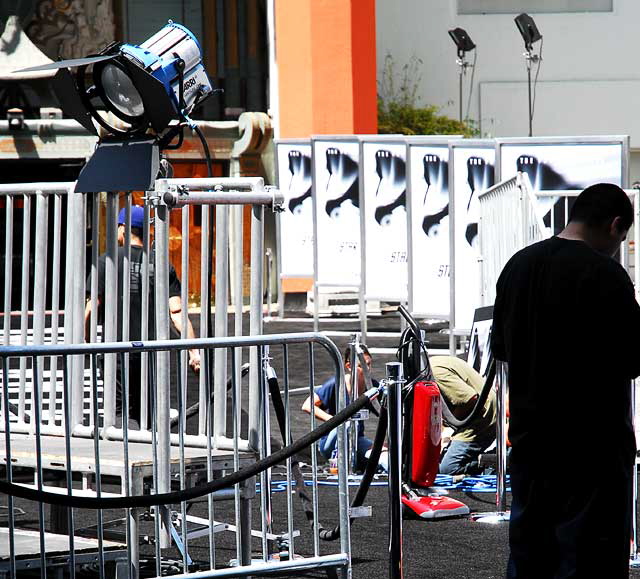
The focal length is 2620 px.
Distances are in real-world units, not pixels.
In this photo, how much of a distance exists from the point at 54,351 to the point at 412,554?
4.94m

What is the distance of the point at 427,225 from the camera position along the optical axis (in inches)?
1122

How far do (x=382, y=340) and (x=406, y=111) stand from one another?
61.9 ft

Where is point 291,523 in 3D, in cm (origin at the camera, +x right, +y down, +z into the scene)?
(-11, 87, 975)

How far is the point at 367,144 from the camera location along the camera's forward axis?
3250cm

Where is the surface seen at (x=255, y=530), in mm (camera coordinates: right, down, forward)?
(-345, 1290, 14039)

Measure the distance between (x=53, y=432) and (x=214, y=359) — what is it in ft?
3.50

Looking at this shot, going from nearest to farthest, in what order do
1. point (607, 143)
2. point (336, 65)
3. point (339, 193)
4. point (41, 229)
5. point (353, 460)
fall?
1. point (41, 229)
2. point (353, 460)
3. point (607, 143)
4. point (339, 193)
5. point (336, 65)

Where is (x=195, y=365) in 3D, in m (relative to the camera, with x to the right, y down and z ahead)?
(-0.67, 0.41, 14.17)

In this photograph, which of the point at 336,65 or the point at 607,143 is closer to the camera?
the point at 607,143

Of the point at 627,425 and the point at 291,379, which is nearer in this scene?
the point at 627,425

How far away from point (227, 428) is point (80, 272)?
962 millimetres

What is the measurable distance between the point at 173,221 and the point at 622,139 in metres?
20.8

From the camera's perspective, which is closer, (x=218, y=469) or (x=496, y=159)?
(x=218, y=469)

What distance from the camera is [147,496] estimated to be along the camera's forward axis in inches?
345

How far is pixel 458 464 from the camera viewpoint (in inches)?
686

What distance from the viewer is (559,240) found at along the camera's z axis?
31.1 feet

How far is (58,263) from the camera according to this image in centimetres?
1112

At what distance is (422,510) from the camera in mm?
14820

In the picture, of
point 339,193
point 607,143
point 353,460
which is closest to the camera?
point 353,460

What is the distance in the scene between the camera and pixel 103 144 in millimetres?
11086

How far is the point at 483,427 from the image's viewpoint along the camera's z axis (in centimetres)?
1766

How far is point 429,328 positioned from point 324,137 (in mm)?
4193
